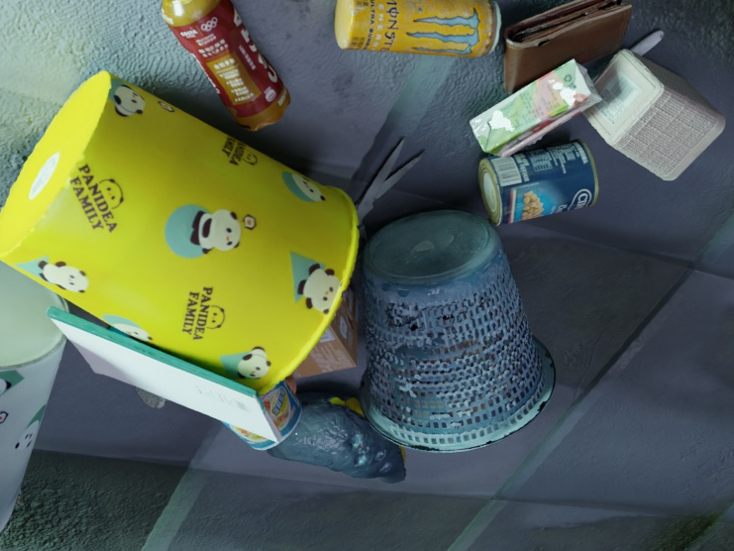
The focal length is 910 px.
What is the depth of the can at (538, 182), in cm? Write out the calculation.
Edge pixels: (481, 193), (597, 172)
True size ≈ 12.8 cm
Size in pixels = √((597 − 481)² + (193 − 172)²) = 118 px
Depth = focal length × true size ÷ size in pixels = 910 × 12.8 ÷ 118 = 98.7 cm
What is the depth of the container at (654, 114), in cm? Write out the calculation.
Edge pixels: (596, 77), (697, 158)
True size ≈ 13.4 cm
Size in pixels = √((697 − 596)² + (158 − 77)²) = 129 px
Depth = focal length × true size ÷ size in pixels = 910 × 13.4 ÷ 129 = 94.5 cm
